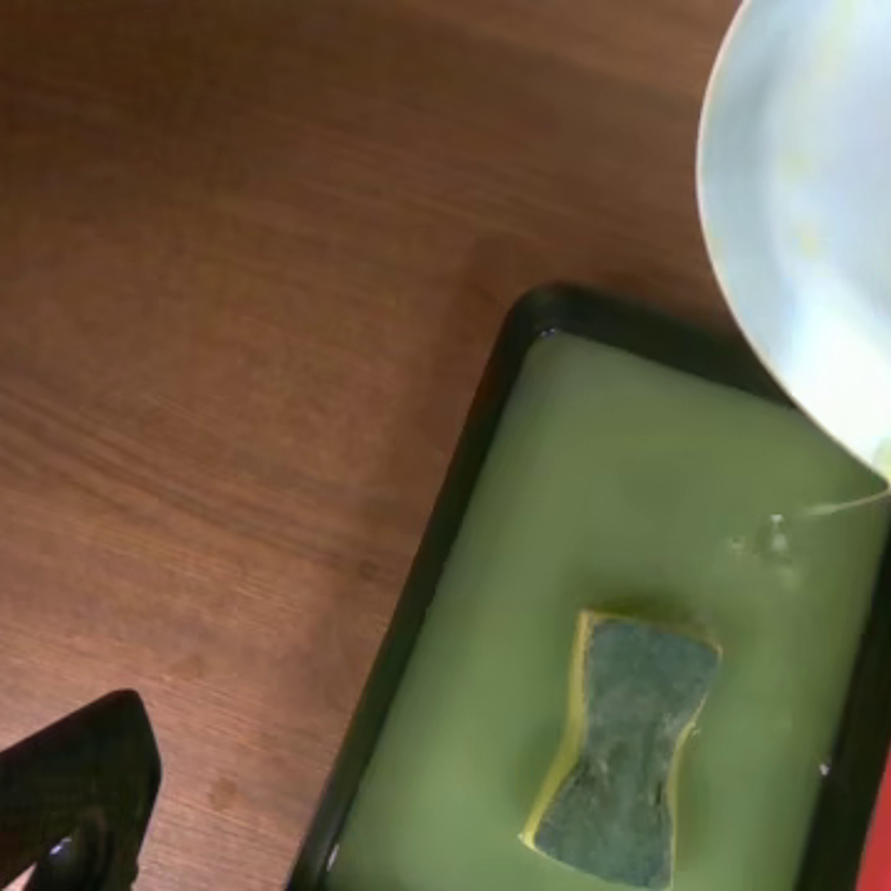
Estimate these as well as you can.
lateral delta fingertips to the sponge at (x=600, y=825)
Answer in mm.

right 17 millimetres

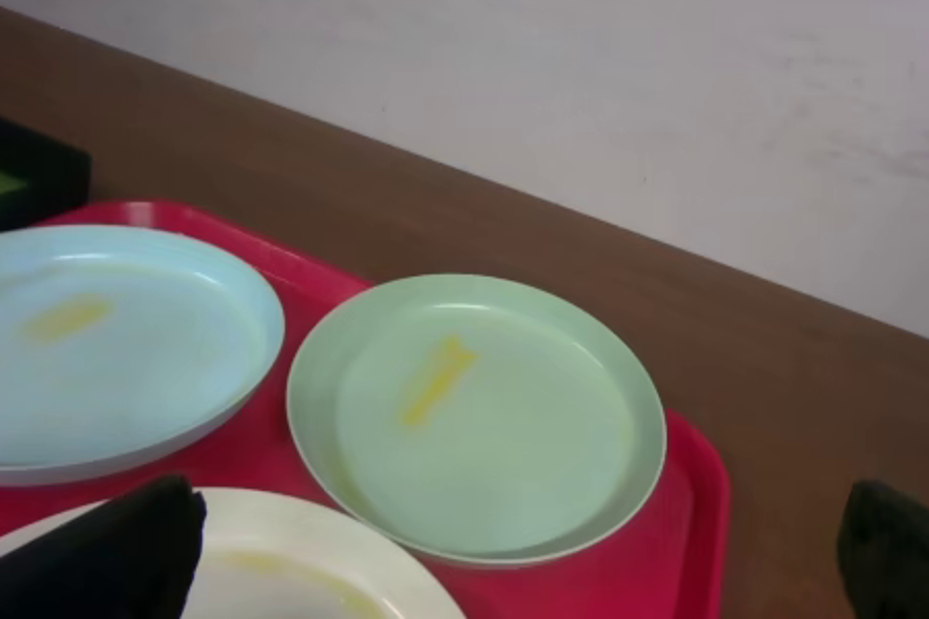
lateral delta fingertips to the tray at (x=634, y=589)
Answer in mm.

right 51 millimetres

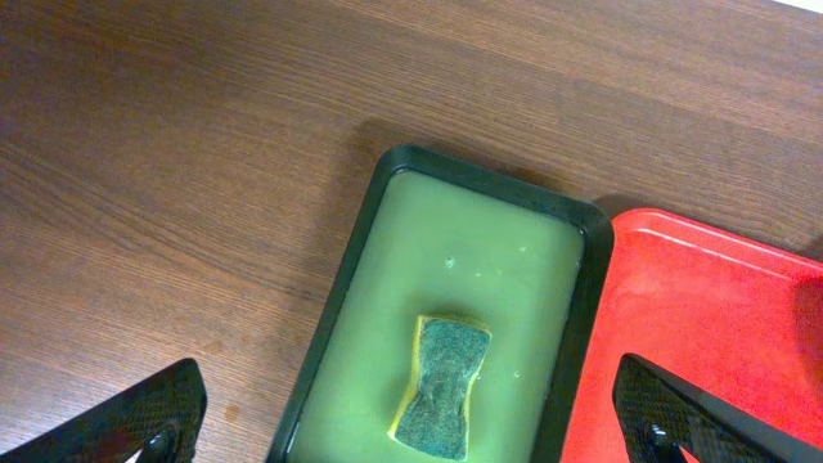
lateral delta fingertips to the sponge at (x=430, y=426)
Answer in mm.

right 13 millimetres

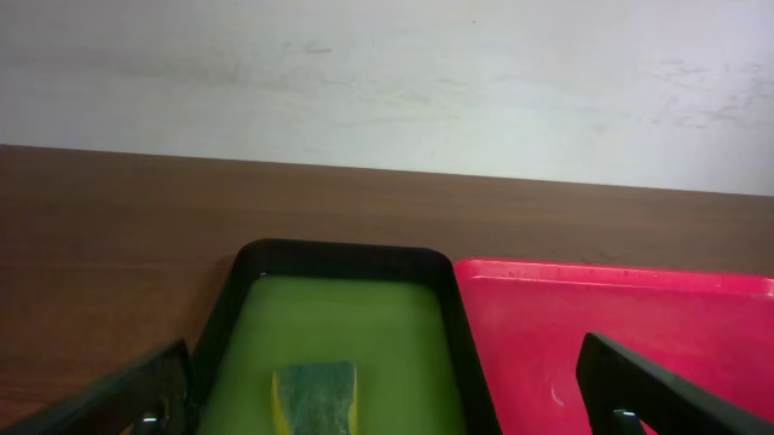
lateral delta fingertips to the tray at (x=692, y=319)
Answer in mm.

right 303 millimetres

